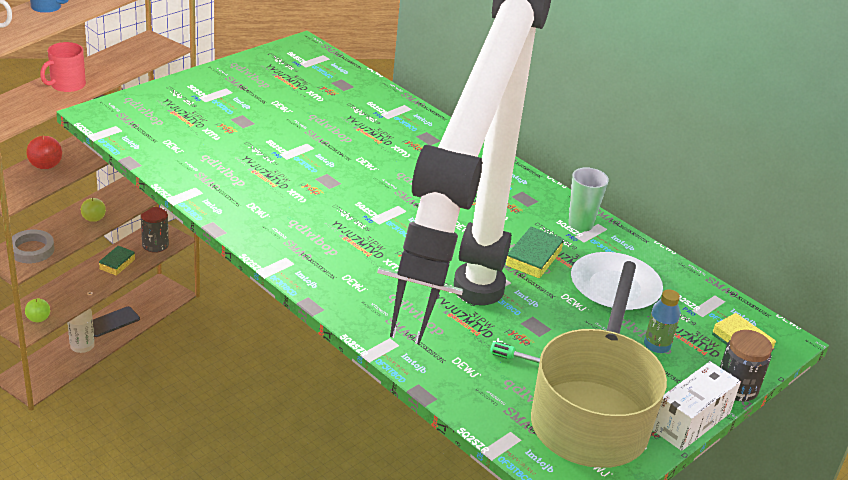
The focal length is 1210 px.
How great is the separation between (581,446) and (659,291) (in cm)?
47.4

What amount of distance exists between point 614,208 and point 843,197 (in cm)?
60.6

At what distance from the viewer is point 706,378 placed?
6.429 feet

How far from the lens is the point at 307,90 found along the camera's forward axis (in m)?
2.74

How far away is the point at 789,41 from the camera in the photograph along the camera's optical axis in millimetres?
2387

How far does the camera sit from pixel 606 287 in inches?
88.40

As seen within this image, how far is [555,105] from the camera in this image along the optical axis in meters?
2.91

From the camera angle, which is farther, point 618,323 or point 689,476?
point 689,476

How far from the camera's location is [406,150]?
2.57m

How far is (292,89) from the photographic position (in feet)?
8.97

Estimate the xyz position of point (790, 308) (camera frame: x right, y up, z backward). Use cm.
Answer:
(79.6, -14.9, -262.0)

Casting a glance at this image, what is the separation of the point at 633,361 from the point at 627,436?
165 mm

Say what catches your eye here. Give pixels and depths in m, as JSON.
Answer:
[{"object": "box", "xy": [696, 405], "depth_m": 1.905}, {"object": "jar", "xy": [747, 361], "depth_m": 1.980}]

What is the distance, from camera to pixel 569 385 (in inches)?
79.46

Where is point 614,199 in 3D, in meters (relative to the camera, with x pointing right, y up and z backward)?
(0.455, 0.097, -2.882)

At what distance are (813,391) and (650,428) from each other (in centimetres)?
92.5

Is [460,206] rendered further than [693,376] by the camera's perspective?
No

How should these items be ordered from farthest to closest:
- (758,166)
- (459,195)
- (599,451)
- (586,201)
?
(758,166) > (586,201) > (599,451) > (459,195)
